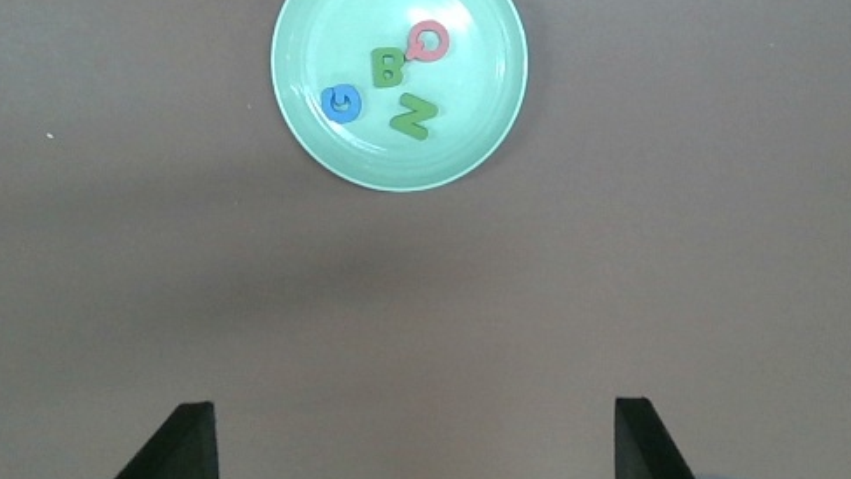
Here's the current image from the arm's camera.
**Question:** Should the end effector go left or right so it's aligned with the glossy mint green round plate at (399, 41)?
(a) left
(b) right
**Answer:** (a)

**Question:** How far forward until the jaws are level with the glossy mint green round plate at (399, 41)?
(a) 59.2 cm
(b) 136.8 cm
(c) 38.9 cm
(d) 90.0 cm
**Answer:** (c)

